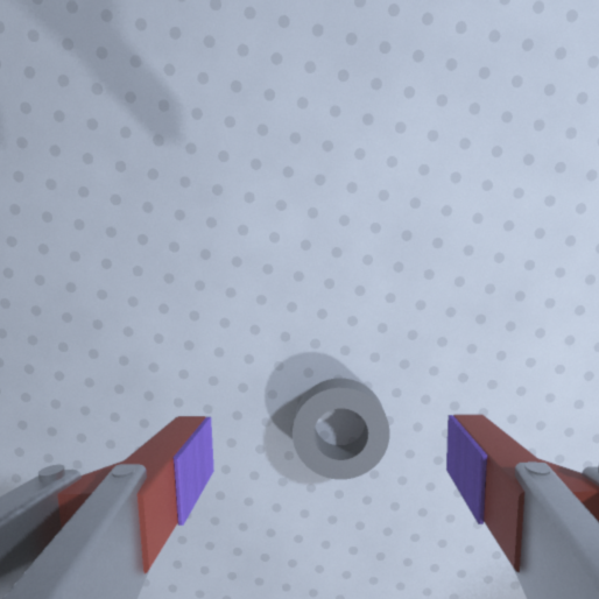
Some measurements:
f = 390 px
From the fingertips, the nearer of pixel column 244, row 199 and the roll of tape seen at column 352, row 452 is the roll of tape.
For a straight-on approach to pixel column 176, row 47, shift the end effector 83 mm left and 172 mm up.
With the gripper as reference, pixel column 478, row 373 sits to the right.
